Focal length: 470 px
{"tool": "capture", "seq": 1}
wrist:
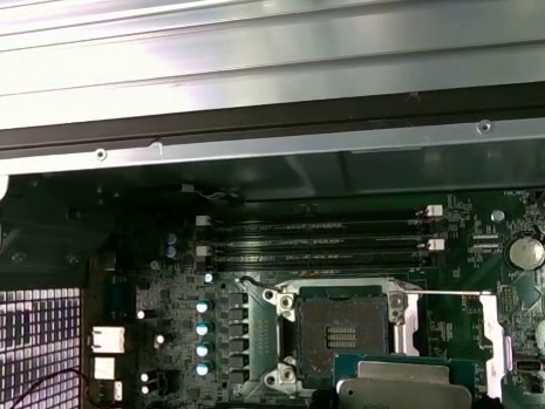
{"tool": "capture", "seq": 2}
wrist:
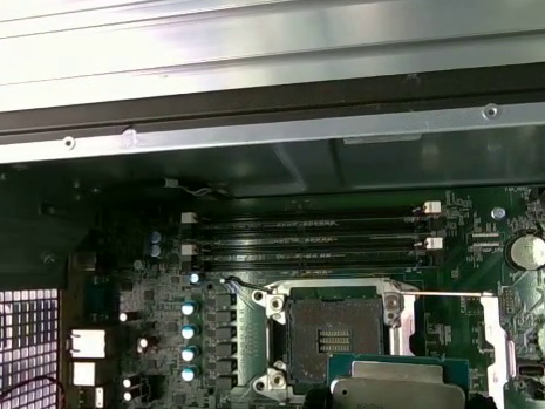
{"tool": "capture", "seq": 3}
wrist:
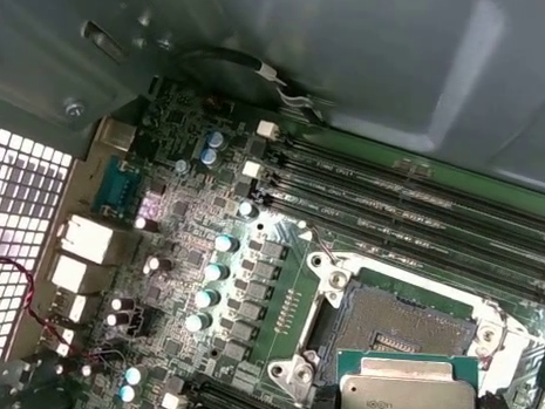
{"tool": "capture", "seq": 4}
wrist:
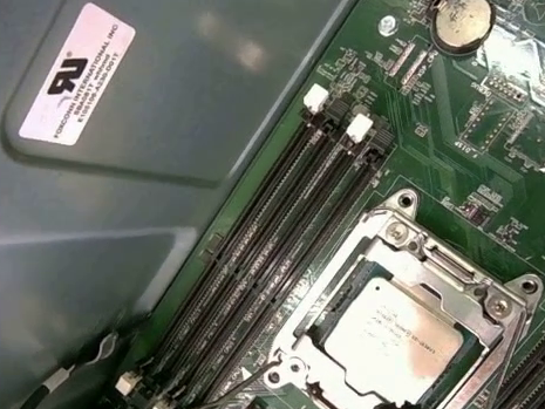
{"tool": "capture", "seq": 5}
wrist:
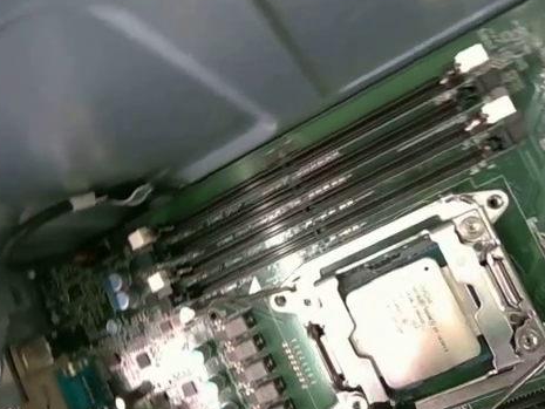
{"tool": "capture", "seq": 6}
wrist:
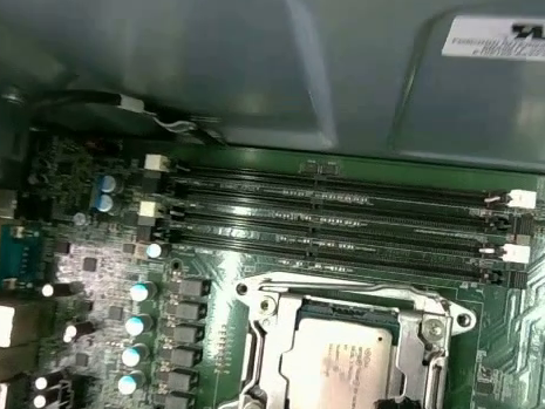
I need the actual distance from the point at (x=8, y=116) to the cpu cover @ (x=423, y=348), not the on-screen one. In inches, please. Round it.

7 in

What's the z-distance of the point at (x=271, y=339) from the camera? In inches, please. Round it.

8 in

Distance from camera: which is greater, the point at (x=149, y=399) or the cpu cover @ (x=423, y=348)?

The point at (x=149, y=399)

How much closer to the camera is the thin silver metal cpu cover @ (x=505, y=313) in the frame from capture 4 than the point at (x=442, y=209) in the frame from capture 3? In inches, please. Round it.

2 in

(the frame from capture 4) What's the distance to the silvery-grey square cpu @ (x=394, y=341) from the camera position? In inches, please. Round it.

7 in

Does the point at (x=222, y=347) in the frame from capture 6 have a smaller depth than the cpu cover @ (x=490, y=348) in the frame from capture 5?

No

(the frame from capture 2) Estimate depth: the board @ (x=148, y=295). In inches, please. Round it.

12 in

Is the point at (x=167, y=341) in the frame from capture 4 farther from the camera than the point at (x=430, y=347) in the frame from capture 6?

Yes

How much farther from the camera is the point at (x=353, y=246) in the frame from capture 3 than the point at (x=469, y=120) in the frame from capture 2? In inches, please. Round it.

3 in

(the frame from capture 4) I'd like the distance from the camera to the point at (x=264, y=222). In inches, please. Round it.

8 in

